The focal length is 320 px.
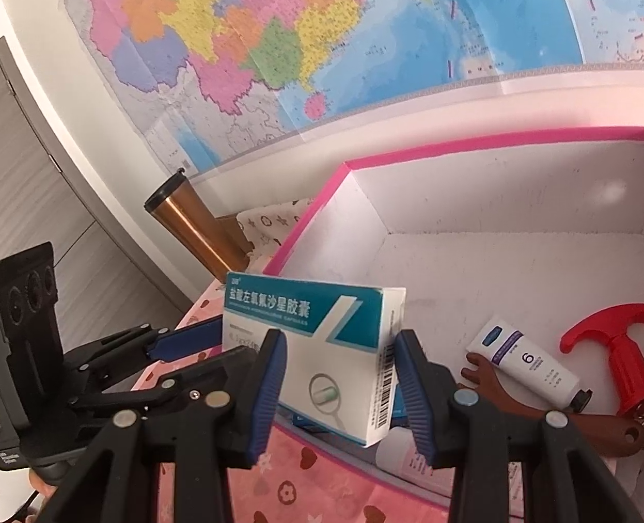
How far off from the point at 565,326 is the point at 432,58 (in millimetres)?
238

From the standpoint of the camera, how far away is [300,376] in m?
0.130

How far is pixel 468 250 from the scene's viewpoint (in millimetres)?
283

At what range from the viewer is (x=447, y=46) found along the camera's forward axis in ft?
0.654

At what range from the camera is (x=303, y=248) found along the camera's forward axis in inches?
10.93

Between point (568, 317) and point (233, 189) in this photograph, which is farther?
point (233, 189)

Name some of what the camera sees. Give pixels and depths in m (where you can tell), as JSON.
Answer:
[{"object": "red T-shaped handle", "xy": [618, 353]}, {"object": "medicine box", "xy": [325, 348], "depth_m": 0.126}, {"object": "white tube", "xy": [526, 363], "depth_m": 0.167}]

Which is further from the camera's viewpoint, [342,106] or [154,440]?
[342,106]

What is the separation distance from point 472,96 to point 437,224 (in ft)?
0.452

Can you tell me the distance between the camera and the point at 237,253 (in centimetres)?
52.2

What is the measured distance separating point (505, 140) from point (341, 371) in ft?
0.679

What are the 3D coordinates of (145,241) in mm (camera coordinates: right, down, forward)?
(-807, -88, 1294)

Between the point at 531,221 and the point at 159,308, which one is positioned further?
the point at 159,308

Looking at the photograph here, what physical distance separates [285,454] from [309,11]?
0.403 metres

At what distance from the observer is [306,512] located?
7.42 inches

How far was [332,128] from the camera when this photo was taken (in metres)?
0.336

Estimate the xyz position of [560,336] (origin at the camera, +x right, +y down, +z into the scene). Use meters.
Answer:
(0.169, 0.055, 0.176)

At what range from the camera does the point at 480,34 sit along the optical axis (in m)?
0.174
